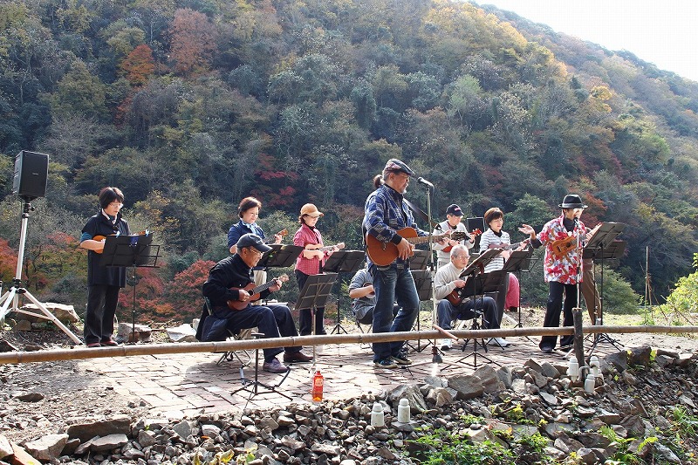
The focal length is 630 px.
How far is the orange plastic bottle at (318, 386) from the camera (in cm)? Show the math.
Edges: (318, 370), (316, 402)
Real size ~ 24.5 cm
Size in pixels = sqrt((318 - 316)**2 + (402 - 370)**2) = 32 px
Distance from the camera = focal length * real size / size in pixels = 630 * 24.5 / 32 = 482.3 cm
